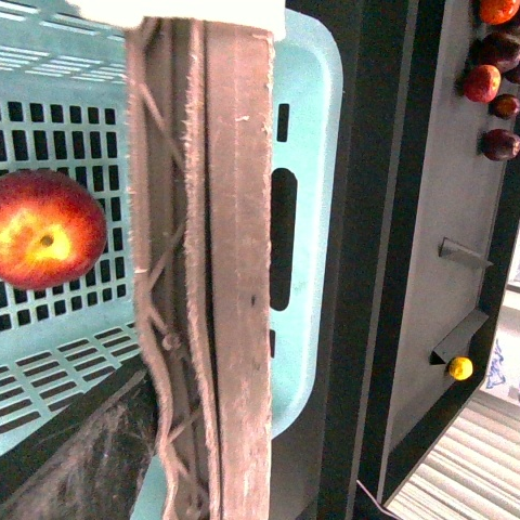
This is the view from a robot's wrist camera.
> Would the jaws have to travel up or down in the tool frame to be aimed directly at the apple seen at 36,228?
Down.
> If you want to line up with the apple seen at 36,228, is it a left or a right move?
Left.
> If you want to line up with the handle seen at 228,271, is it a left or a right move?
Left.
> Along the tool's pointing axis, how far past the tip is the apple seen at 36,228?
156 mm.
